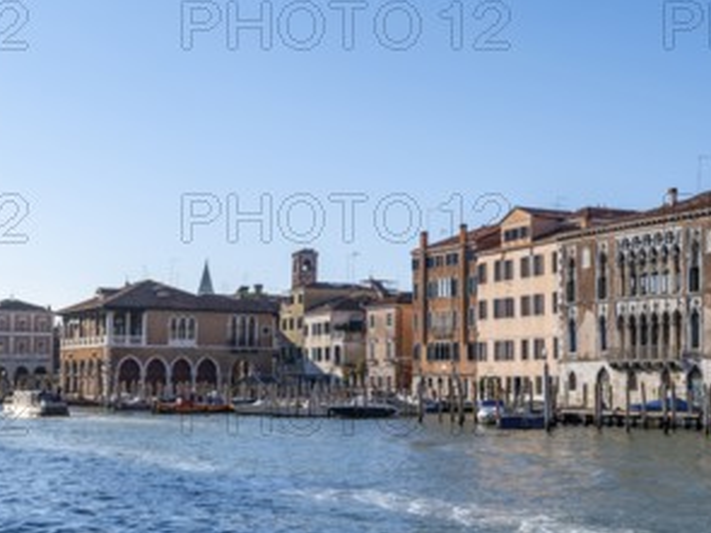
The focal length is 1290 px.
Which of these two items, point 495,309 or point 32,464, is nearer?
point 32,464

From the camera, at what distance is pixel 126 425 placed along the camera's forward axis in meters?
66.8

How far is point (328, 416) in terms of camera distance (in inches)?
2783

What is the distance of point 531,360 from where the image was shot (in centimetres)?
6722

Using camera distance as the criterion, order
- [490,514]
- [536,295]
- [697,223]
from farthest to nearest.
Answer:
1. [536,295]
2. [697,223]
3. [490,514]

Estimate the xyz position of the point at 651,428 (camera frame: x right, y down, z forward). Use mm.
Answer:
(11935, 6505, 51305)

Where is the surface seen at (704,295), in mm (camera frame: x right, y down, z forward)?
(15171, 1260, 55188)

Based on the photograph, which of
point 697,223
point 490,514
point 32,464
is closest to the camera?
point 490,514

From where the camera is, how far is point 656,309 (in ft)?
191

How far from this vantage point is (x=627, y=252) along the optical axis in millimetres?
59859

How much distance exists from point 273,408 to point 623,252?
25.3 metres

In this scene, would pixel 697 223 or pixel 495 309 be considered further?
pixel 495 309

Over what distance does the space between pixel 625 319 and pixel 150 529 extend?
41390mm

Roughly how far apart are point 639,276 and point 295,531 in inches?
1618

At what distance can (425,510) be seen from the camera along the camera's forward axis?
2290 cm

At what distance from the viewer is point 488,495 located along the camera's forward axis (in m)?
24.9

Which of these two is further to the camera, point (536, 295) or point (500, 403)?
point (536, 295)

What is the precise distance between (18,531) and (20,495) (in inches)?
270

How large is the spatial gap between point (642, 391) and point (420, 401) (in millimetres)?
12787

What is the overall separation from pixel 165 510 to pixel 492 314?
4722 centimetres

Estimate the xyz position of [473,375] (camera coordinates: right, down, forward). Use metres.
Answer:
(6.67, 6.12, 72.36)

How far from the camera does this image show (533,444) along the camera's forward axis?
139 ft

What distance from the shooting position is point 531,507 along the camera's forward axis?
73.4 feet
